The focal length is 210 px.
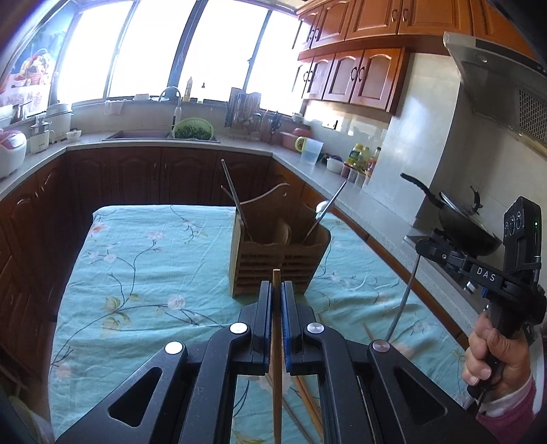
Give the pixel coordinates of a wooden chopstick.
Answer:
[276, 342]

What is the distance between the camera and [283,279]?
382mm

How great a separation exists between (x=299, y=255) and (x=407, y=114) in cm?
103.2

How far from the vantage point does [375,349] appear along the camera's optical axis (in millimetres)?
61

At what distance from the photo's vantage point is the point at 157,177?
123.8cm

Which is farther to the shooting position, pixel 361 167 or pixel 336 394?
pixel 361 167

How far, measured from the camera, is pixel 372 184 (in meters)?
1.088

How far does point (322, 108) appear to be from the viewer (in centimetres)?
180.6

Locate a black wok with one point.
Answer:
(465,225)

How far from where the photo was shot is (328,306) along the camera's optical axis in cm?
40.5

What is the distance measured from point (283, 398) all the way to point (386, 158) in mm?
1186

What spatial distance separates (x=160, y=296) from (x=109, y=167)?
1.250 m

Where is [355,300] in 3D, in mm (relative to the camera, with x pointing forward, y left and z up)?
(432, -176, -151)

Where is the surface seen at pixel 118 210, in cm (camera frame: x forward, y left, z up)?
(47.9, 44.1, 5.7)

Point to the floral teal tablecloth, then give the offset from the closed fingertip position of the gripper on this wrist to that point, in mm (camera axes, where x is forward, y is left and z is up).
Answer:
[147, 273], offset (219, 244, -46)

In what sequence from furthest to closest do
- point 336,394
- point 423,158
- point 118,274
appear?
point 423,158 → point 118,274 → point 336,394

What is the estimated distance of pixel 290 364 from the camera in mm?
63

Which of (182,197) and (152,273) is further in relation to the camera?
(182,197)

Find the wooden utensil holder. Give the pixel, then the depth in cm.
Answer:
[277, 254], 34.0 cm

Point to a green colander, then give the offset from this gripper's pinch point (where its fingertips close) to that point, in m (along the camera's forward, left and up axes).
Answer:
(193,130), offset (1.317, 0.640, 0.819)

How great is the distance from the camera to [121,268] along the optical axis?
0.336m

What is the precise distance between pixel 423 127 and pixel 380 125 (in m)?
0.498
